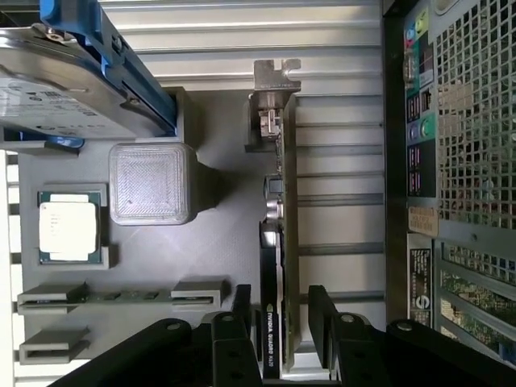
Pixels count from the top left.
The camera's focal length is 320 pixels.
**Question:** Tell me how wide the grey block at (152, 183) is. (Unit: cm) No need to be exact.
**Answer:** 3 centimeters.

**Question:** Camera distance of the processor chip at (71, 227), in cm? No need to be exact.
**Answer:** 23 centimeters.

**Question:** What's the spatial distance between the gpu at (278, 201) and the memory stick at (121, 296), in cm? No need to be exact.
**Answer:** 15 centimeters.

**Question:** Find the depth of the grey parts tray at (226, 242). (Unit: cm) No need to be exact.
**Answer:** 25 centimeters.

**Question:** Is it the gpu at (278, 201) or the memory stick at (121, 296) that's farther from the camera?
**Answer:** The memory stick.

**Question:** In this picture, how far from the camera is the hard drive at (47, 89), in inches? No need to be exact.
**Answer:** 5 inches.

